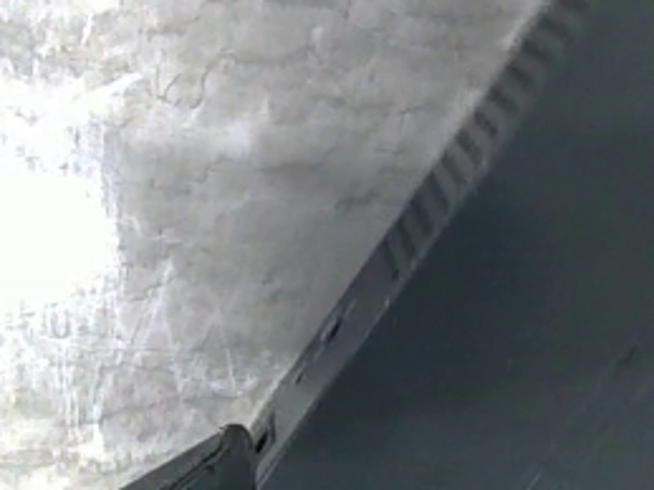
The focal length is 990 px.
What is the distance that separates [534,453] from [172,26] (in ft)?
0.325

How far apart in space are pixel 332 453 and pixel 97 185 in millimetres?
63

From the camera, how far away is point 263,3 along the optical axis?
0.178m

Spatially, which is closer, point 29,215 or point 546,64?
point 546,64

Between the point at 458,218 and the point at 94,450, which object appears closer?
the point at 458,218

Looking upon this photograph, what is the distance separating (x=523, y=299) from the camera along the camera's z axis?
0.562 ft

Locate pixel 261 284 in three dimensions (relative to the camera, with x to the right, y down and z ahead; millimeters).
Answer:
(-12, 8, 195)

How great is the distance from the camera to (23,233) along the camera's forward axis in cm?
18.8

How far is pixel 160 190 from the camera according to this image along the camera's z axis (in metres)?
0.187

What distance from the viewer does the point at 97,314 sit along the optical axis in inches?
7.65

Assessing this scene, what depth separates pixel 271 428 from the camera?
0.190m

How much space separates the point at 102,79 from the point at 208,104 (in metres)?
0.018

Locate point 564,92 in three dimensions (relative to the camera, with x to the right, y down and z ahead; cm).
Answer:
(3.9, -2.5, 16.1)

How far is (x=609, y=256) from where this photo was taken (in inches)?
6.68

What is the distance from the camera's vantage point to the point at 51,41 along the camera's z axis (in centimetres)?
17.8

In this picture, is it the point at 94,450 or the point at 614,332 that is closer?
the point at 614,332

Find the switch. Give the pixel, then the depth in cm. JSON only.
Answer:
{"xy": [637, 367], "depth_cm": 17.7}

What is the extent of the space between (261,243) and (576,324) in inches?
2.40
